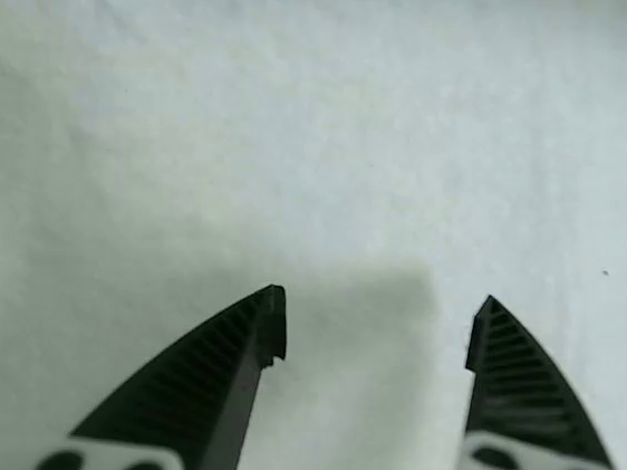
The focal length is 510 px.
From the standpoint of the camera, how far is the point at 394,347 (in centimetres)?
13.7

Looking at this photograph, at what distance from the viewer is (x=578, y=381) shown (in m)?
0.138

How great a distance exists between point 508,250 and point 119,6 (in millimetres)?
128

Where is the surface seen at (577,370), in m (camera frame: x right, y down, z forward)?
(0.070, 0.036, 0.138)

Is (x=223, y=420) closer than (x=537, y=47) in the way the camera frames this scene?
Yes

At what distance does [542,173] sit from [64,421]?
145 millimetres

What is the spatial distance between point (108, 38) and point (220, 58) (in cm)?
3.2

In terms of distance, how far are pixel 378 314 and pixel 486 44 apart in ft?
0.265

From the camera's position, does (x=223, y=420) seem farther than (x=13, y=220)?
No

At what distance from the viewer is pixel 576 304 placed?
0.454ft

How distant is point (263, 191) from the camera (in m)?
0.139

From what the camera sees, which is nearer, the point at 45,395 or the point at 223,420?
the point at 223,420

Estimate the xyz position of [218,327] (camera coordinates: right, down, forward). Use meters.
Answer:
(-0.020, 0.020, 0.107)

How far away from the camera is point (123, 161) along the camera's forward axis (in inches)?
5.46

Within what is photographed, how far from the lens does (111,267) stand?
0.449 ft

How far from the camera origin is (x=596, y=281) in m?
0.139

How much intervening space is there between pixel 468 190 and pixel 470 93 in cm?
2.7

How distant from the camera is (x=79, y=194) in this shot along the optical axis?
13.8 cm

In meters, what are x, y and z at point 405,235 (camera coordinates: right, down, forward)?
(0.025, 0.000, 0.139)

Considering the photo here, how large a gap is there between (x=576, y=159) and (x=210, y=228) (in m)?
0.102

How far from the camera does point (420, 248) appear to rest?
0.138m
